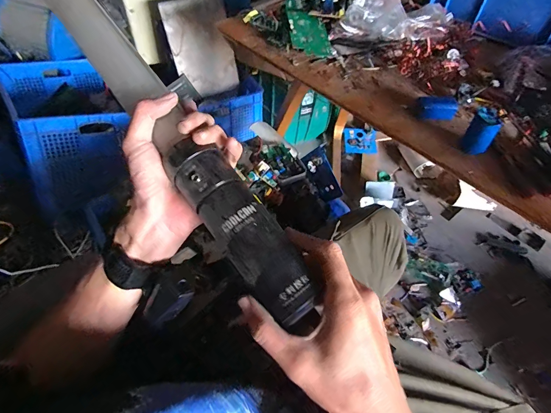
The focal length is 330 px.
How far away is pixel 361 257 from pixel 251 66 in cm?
109.8

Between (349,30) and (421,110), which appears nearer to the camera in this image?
(421,110)

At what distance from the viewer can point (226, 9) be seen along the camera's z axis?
1.293 meters

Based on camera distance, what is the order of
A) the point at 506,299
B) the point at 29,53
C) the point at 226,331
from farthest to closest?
the point at 29,53
the point at 506,299
the point at 226,331

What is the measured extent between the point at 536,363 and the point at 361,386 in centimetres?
123.7

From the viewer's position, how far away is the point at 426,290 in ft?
3.957

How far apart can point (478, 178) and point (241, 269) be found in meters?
0.481

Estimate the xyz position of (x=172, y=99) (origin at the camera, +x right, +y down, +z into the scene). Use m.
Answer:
(-0.093, -0.097, 0.304)

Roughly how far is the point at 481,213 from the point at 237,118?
1170 mm

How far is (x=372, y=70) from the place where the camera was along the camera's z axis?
0.779m

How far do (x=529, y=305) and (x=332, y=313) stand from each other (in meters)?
1.343

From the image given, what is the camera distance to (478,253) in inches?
53.23

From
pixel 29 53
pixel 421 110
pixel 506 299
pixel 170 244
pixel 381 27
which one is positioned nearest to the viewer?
pixel 170 244

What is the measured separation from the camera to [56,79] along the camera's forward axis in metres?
1.516

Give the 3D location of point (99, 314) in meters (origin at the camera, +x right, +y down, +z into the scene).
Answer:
(-0.176, 0.108, 0.337)

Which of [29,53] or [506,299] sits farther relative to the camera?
[29,53]

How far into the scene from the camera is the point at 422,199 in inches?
61.65

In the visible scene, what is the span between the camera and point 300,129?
1678mm

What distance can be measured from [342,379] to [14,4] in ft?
6.301

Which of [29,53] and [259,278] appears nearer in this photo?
[259,278]

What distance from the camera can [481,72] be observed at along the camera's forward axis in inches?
30.07

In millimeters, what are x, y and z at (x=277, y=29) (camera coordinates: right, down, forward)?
(5, -446, 842)

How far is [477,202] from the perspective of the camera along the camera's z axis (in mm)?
1487
